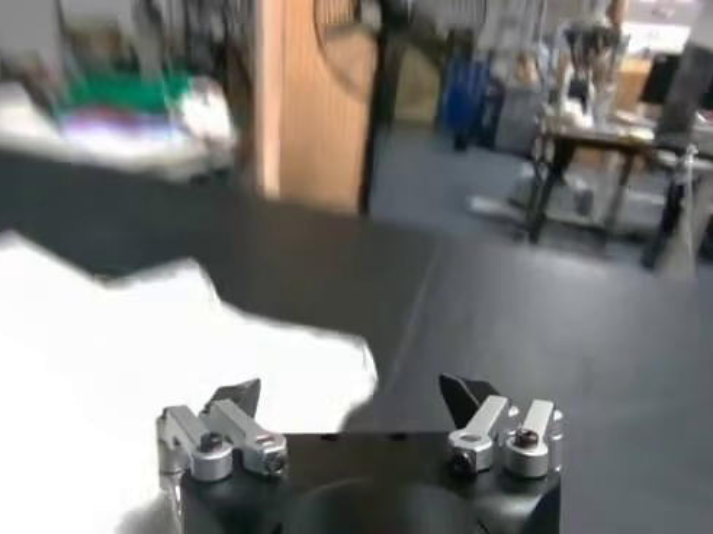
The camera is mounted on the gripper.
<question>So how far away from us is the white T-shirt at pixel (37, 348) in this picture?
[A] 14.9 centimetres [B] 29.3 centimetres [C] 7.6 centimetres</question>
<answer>[B] 29.3 centimetres</answer>
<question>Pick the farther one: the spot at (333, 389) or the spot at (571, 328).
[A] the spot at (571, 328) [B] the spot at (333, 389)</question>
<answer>[A] the spot at (571, 328)</answer>
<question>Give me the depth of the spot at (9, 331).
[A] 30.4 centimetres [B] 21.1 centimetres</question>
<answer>[A] 30.4 centimetres</answer>
